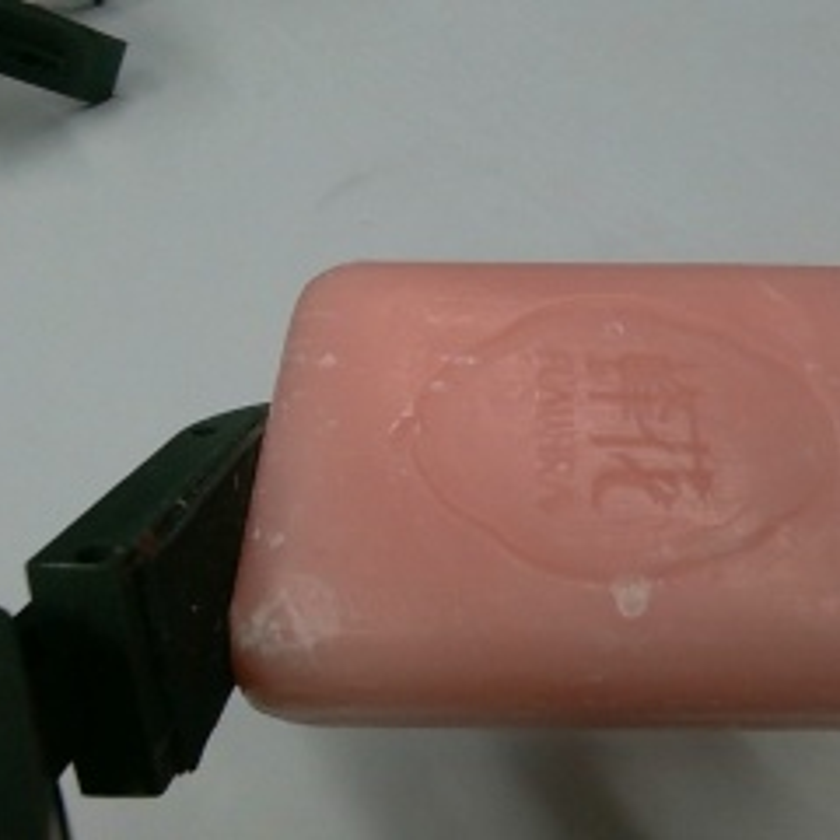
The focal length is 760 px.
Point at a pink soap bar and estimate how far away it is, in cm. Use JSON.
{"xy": [617, 516], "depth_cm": 7.3}
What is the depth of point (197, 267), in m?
0.21
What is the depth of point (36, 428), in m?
0.19
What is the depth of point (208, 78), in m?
0.27
